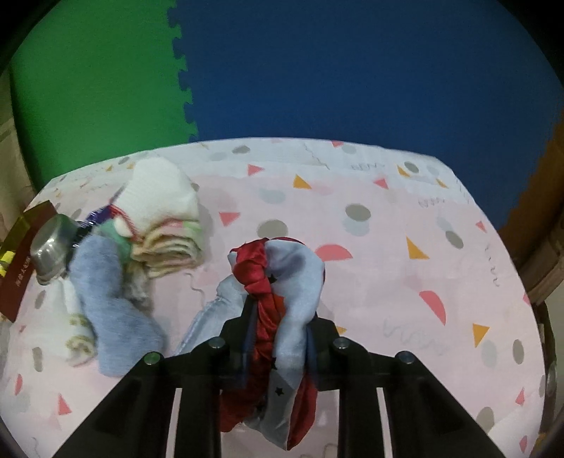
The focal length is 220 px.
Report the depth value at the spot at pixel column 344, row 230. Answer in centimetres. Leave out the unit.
22.0
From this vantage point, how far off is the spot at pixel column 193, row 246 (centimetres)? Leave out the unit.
17.6
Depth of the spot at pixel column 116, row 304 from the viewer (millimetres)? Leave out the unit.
116
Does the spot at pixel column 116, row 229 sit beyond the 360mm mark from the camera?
No
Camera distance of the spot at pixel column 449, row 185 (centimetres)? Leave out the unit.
29.7
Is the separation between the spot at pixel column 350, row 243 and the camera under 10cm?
No
